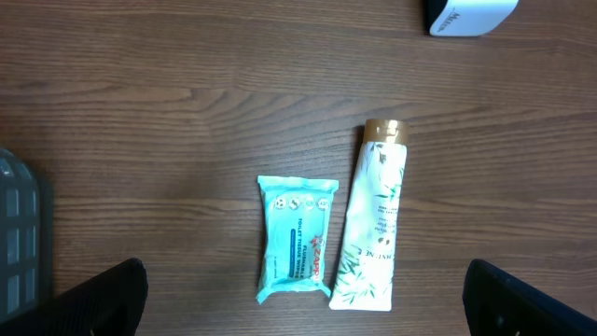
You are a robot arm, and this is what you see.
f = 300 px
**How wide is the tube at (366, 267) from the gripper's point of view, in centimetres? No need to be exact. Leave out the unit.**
5

